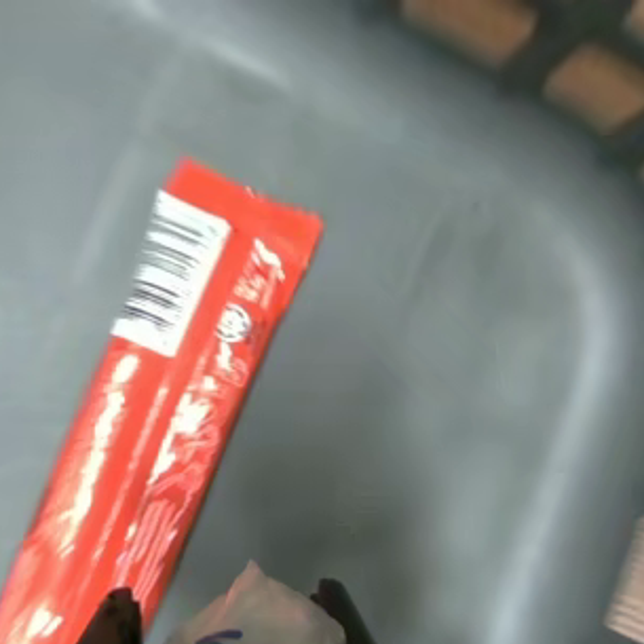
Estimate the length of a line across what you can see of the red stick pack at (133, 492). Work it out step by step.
Real size ≈ 3.3 cm
Edge pixels: (60, 460), (196, 519)
Size in the image = sqrt((196 - 60)^2 + (519 - 460)^2) = 148 px
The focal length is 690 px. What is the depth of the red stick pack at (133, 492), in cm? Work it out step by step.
Depth = focal length * real size / size in the image = 690 * 3.3 / 148 = 15.4 cm
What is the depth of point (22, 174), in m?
0.152
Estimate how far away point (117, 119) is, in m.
0.155
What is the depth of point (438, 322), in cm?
16.5
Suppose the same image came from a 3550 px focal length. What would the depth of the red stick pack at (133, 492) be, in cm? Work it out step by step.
Depth = focal length * real size / size in the image = 3550 * 3.3 / 148 = 79.2 cm
